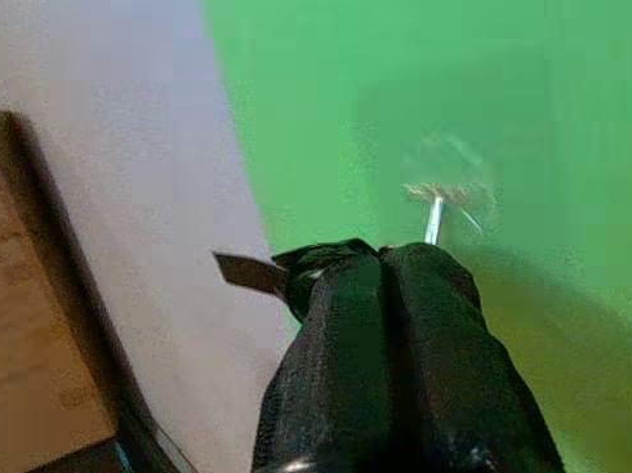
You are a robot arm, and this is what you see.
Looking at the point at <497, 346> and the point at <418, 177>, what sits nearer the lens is the point at <497, 346>.
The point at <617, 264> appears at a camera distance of 91 millimetres.
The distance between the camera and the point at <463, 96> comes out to 104 millimetres.
